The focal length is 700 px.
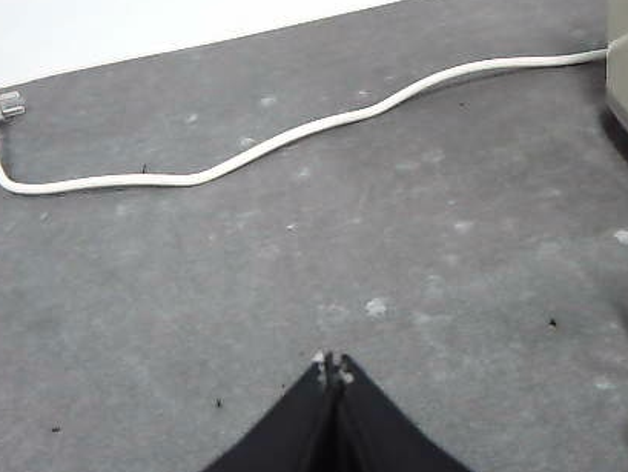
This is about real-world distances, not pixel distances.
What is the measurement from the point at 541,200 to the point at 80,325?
0.817ft

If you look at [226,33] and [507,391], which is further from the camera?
[226,33]

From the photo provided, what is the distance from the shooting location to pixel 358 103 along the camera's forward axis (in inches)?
20.61

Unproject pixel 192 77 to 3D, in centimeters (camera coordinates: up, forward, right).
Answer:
(14.5, 64.5, -11.1)

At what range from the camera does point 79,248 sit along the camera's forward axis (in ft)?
1.409

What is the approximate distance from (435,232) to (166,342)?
146 mm

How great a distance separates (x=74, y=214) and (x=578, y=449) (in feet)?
1.141

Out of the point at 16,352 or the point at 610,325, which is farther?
the point at 16,352

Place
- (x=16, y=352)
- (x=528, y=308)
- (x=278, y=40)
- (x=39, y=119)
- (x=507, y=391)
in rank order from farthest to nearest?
1. (x=278, y=40)
2. (x=39, y=119)
3. (x=16, y=352)
4. (x=528, y=308)
5. (x=507, y=391)

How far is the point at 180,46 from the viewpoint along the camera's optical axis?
0.723m

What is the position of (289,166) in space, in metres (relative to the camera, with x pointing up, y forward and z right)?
(0.046, 0.460, -0.016)

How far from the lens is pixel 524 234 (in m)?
0.345

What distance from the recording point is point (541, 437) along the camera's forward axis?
24.6 centimetres

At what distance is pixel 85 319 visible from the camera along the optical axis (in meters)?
0.366

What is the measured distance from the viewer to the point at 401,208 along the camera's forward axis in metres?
0.390

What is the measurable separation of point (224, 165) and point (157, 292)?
128 millimetres

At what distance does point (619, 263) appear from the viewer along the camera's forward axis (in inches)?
12.32
